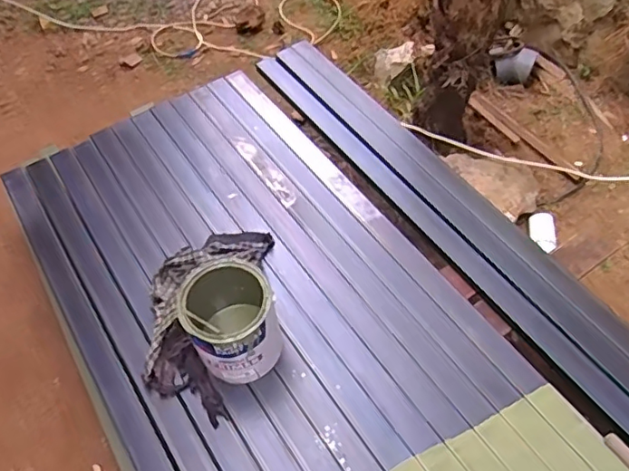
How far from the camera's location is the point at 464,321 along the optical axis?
111.3cm

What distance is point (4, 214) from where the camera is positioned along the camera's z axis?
1758 mm

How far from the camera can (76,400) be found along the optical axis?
1356mm

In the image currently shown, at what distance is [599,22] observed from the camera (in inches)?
70.26

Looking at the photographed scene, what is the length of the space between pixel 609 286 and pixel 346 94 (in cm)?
93.6

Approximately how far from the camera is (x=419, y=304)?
3.768 feet

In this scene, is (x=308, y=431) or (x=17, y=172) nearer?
(x=308, y=431)

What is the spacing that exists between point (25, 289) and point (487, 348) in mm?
1254

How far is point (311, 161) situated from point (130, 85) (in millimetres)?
1010

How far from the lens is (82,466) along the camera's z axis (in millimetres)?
1272

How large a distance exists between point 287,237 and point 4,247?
3.171 ft

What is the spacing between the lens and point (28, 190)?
1404mm

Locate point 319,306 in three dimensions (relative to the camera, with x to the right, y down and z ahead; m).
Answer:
(0.011, 0.155, 1.200)

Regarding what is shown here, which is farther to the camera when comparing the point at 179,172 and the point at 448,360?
the point at 179,172

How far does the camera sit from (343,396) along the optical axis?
1.051m

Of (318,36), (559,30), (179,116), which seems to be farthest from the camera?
(318,36)

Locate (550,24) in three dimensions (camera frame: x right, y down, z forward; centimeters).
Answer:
(85.1, -76.3, 197.9)

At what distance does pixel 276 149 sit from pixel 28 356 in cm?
84.1

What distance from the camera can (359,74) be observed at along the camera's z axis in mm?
2046

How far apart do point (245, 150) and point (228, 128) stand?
100 millimetres

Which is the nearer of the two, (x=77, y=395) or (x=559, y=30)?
(x=77, y=395)

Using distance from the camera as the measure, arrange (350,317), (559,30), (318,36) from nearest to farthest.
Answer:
1. (350,317)
2. (559,30)
3. (318,36)

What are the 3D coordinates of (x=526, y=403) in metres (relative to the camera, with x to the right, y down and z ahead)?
(0.397, 0.315, 1.029)
